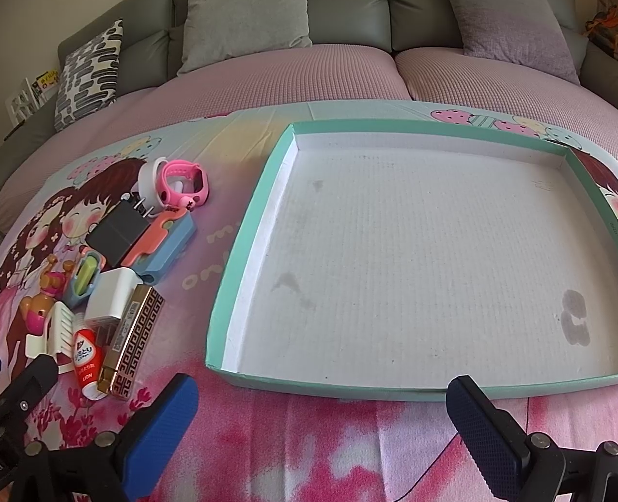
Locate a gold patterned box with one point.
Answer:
[133,342]

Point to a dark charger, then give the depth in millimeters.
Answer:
(118, 231), 213 millimeters

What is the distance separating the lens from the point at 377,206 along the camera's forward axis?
0.216 meters

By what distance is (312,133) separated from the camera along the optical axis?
0.268 m

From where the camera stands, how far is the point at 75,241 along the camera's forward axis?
0.272 metres

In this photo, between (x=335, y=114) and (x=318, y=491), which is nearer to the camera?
(x=318, y=491)

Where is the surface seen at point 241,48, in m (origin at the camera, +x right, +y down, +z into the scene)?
(-0.191, -0.575, 0.682)

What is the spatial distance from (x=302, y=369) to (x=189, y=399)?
0.223 feet

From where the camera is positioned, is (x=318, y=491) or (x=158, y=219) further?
(x=158, y=219)

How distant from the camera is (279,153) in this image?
0.800 feet

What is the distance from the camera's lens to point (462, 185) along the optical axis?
22.1 centimetres

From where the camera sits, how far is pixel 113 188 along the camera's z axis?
317 mm

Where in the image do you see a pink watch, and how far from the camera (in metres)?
[181, 182], 0.282 metres

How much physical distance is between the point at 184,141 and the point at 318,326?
322mm

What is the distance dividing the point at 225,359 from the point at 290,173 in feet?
0.568

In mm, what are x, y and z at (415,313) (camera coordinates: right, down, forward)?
(60, 34, 157)

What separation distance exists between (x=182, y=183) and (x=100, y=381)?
206 millimetres

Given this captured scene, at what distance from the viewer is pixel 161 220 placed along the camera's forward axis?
0.230 meters

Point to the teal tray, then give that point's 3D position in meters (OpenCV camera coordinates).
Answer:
(242, 257), at (-0.040, 0.003, 0.178)

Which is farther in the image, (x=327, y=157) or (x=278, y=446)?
(x=327, y=157)

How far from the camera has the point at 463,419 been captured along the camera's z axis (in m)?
0.081
